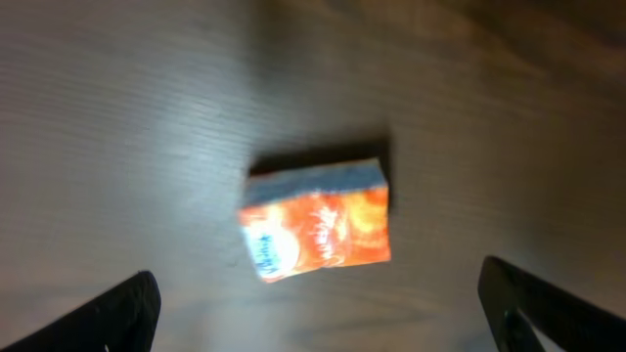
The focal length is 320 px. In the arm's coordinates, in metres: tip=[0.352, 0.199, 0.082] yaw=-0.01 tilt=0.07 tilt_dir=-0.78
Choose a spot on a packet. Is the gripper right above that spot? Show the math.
Packet: pixel (314, 209)
Spot straight below the gripper: (303, 181)
Gap right in the image ≈ 0.004 m
Gap up in the image ≈ -0.011 m
Image right, in the arm's axes = (cos(yaw), sin(yaw)) = (cos(-0.01), sin(-0.01)) = (1.000, -0.010)
Image up, in the arm's axes = (-sin(yaw), cos(yaw)) = (0.010, 1.000)
Move = gap right × image right + gap up × image up = 0.004 × (1.000, -0.010) + (-0.011) × (0.010, 1.000) = (0.004, -0.011) m
New position = tip + move = (0.352, 0.199) + (0.004, -0.011) = (0.356, 0.188) m
Distance to move = √(0.004² + (-0.011)²) = 0.012 m
Lined up (within 0.02 m)? 0.012 < 0.02, so yes
